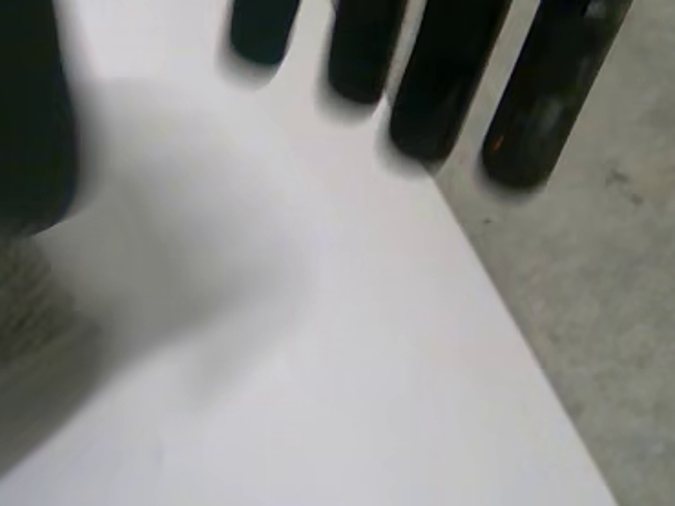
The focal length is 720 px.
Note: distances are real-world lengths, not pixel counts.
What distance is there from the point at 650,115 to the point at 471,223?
0.442 feet

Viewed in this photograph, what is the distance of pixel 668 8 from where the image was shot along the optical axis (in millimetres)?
448

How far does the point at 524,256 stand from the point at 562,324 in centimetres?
5.5

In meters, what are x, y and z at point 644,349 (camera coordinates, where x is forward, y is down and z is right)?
(0.508, 0.065, 0.208)

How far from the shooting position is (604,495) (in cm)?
53.1

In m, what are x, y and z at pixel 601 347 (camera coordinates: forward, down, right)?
(0.518, 0.065, 0.182)

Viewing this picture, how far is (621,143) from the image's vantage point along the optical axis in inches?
18.84

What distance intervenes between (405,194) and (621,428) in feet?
0.754

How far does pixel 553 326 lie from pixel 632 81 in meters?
0.175

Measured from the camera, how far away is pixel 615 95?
1.549 ft

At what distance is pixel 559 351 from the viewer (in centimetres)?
53.0

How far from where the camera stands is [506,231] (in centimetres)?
51.9

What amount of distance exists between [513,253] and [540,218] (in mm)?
31

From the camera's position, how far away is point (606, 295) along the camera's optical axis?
50.7 cm

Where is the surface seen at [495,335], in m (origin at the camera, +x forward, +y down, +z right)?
(0.500, 0.055, 0.106)

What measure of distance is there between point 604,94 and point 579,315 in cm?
15.2

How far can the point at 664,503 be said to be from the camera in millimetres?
532

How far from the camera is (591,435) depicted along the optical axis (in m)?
0.537
